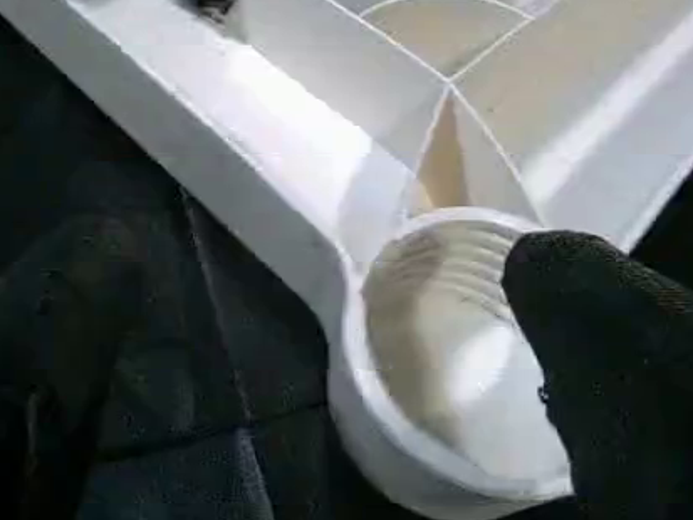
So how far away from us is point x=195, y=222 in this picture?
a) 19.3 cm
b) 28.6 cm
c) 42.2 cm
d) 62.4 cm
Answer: a)
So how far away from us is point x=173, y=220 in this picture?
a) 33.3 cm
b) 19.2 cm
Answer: b)
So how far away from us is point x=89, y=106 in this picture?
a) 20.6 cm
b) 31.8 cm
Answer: a)
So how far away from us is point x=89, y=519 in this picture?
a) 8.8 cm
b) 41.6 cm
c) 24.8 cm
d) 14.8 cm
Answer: d)
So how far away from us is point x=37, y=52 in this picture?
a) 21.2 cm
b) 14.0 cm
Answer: a)
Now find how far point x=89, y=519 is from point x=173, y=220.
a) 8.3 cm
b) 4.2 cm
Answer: a)
